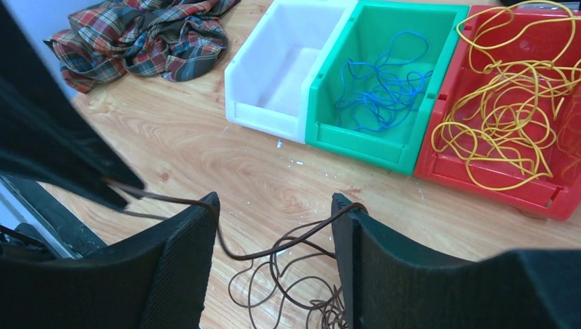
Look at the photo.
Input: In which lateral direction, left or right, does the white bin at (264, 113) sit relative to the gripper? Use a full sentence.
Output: From the hand's current position, the white bin at (264, 113) is to the left.
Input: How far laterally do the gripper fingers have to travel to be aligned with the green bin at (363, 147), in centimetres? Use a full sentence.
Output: With respect to the gripper tips, the lateral displacement of the green bin at (363, 147) is 8.4 centimetres right.
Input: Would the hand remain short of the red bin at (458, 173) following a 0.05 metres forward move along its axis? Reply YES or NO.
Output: YES.
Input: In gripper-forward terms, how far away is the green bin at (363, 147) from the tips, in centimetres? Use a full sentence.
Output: In the pointing direction, the distance still to close between the jaws and the green bin at (363, 147) is 12.9 centimetres.
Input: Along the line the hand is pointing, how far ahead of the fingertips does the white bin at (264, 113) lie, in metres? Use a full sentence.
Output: The gripper's remaining advance to be level with the white bin at (264, 113) is 0.198 metres.
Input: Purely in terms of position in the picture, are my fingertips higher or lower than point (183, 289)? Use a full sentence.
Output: In the picture, the fingertips appear higher than point (183, 289).
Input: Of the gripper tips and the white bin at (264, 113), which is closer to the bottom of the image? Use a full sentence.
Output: The gripper tips are closer to the bottom edge than the white bin at (264, 113).
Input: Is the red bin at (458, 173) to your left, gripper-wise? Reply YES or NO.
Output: NO.
